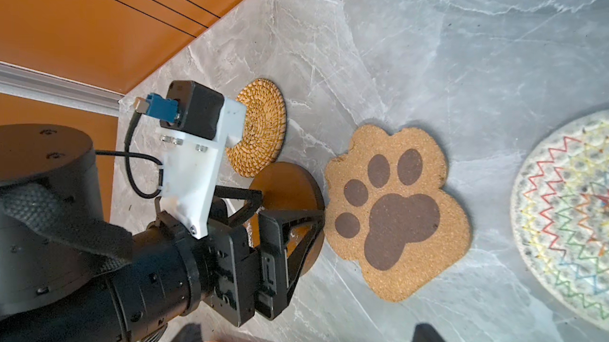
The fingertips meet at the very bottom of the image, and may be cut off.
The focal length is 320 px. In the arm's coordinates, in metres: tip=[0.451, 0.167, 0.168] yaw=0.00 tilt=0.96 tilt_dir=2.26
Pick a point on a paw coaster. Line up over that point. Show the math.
Paw coaster: at (396, 227)
Spot straight below the gripper: (467, 280)
Gap right in the picture ≈ -0.044 m
Gap up in the picture ≈ 0.033 m
Picture right, in the arm's axes = (cos(yaw), sin(yaw)) = (cos(0.00), sin(0.00)) = (1.000, 0.000)
Picture up, in the arm's axes = (-sin(yaw), cos(yaw)) = (0.000, 1.000)
Move = gap right · picture right + gap up · picture up = -0.044 · (1.000, 0.000) + 0.033 · (0.000, 1.000) = (-0.044, 0.033) m
Target = tip + move = (0.451, 0.167) + (-0.044, 0.033) = (0.407, 0.200) m
Length of the move = √((-0.044)² + 0.033²) = 0.055 m
Already lined up (within 0.02 m)? 0.055 ≥ 0.02, so no
